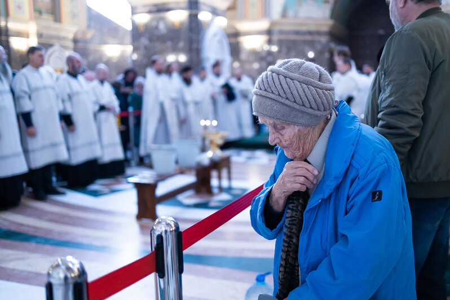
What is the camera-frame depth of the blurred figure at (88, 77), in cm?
707.4
